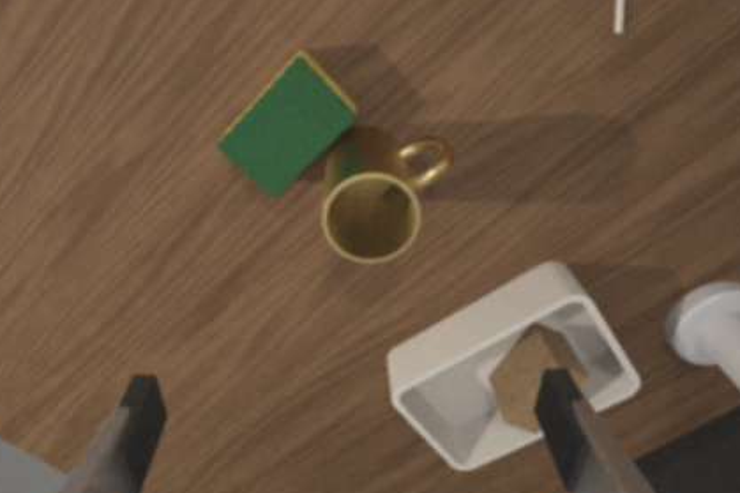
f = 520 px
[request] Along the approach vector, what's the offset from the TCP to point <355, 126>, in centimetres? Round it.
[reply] Something like 32 centimetres.
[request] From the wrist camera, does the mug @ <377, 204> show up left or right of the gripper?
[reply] I'm going with right.
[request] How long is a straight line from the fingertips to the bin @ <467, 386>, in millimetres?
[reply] It measures 447 millimetres.
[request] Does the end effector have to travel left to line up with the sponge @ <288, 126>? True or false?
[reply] True.
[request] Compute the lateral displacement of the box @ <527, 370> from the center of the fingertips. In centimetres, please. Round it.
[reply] 18 centimetres to the right or so.
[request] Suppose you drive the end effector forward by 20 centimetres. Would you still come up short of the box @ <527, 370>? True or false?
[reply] True.
